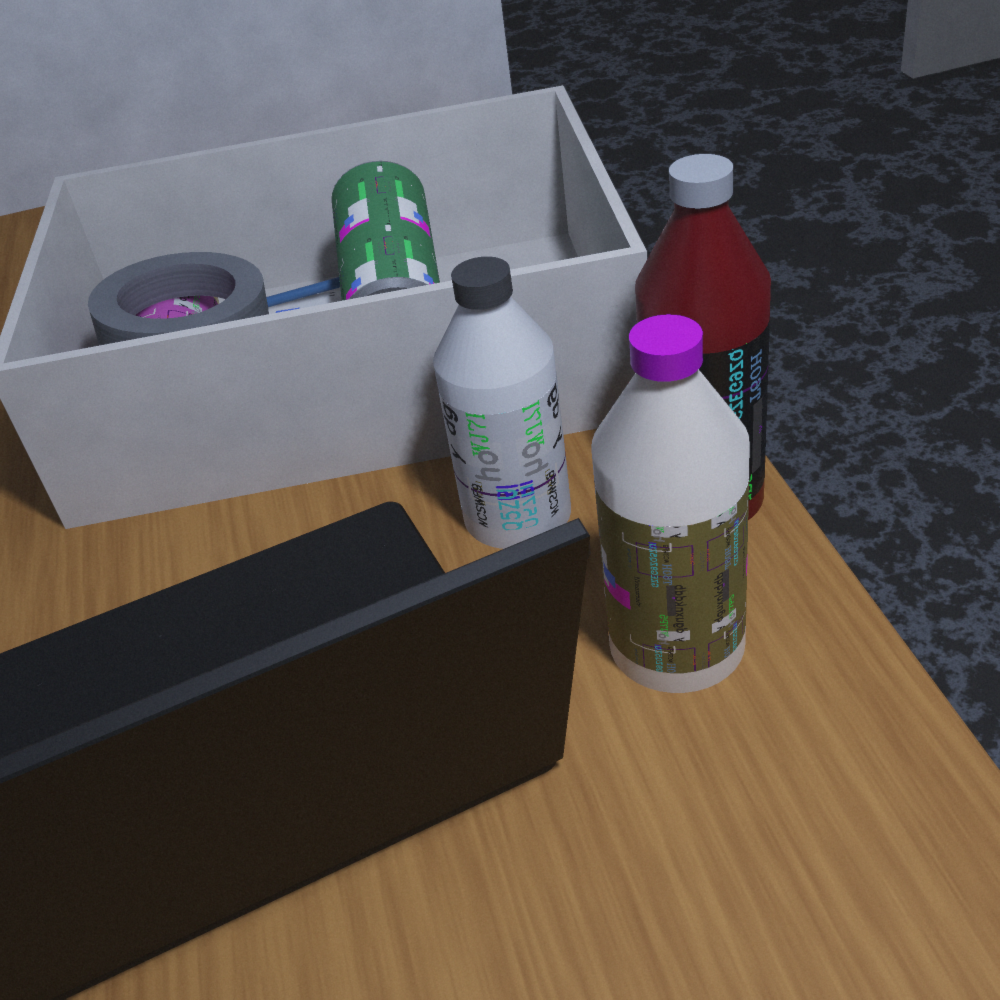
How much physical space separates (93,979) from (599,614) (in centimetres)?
29.6

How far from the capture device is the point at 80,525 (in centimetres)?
73.4

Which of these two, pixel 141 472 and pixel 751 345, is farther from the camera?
pixel 141 472

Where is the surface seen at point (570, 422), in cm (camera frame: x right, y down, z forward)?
(4.5, -4.9, 73.7)

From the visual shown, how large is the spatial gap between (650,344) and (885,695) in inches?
8.56

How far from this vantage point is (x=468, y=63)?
1.130 m

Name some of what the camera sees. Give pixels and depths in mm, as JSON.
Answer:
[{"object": "bottle", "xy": [673, 515], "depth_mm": 499}]

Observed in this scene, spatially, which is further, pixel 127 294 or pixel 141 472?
pixel 127 294

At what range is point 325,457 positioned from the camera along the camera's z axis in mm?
727

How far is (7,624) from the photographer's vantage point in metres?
0.674

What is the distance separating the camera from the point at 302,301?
2.772 feet

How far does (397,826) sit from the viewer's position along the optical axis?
1.690 feet

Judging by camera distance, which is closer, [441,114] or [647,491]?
[647,491]

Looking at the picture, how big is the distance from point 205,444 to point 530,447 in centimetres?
21.3

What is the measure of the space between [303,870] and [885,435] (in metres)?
1.423

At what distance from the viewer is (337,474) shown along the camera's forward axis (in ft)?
2.419

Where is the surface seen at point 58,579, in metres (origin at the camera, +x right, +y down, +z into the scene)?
(-0.265, 0.048, 0.698)

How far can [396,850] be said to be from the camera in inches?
20.81
